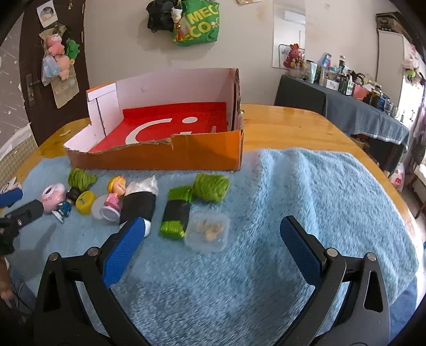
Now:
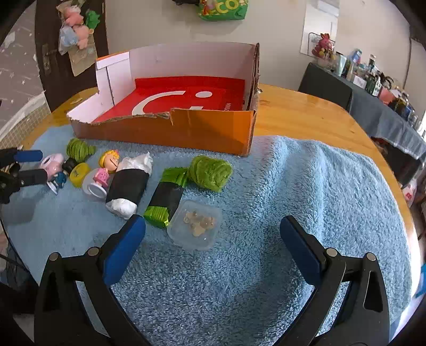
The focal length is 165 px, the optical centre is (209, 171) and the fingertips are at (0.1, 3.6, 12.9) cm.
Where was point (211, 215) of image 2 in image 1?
[219, 221]
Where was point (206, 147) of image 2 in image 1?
[203, 166]
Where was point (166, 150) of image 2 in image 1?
[166, 173]
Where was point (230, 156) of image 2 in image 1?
[224, 172]
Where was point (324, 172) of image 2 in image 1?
[308, 173]
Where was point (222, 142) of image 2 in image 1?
[217, 160]
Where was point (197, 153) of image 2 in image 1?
[195, 173]
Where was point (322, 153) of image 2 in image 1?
[304, 158]
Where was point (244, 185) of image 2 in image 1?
[241, 194]
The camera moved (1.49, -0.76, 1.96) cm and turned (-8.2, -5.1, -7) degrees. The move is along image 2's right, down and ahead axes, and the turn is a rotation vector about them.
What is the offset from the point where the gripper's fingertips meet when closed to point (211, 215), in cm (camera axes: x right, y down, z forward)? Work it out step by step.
Match in image 1: (219, 221)
Lens distortion: small
Corrected for the turn = (219, 221) rotated by (8.2, 5.1, 7) degrees = (229, 198)
Shift in x = 229 - 211 = 18 px
Pixels from centre = 229 - 209 = 20 px
Depth = (focal length × move right - pixels from centre × move ahead) / shift = (165 × 1.49 - 20 × 1.96) / 18 = (245.85 - 39.2) / 18 = 206.65 / 18 = 11.5 cm
Right of the camera = (x - centre x) × depth / focal length = (211 - 209) × 11.5 / 165 = 0.1 cm
Down from the camera = (y - centre y) × depth / focal length = (215 - 171) × 11.5 / 165 = 3.1 cm
Offset = (right, down, depth) - fingertips = (0.1, 3.1, 11.5) - (0.1, 3.6, 12.9) = (0.0, -0.5, -1.4) cm
Between the fingers? yes
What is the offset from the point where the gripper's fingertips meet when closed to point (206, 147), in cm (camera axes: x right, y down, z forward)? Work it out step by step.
Match in image 1: (203, 166)
Lens distortion: small
Corrected for the turn = (203, 166) rotated by (8.2, 5.1, 7) degrees = (220, 142)
Shift in x = 220 - 206 = 14 px
Pixels from centre = 220 - 209 = 11 px
Depth = (focal length × move right - pixels from centre × move ahead) / shift = (165 × 1.49 - 11 × 1.96) / 14 = (245.85 - 21.56) / 14 = 224.29 / 14 = 16.0 cm
Right of the camera = (x - centre x) × depth / focal length = (206 - 209) × 16.0 / 165 = -0.3 cm
Down from the camera = (y - centre y) × depth / focal length = (147 - 171) × 16.0 / 165 = -2.3 cm
Offset = (right, down, depth) - fingertips = (-0.3, -2.3, 16.0) - (0.1, 3.6, 12.9) = (-0.4, -5.9, 3.1) cm
Between the fingers? no
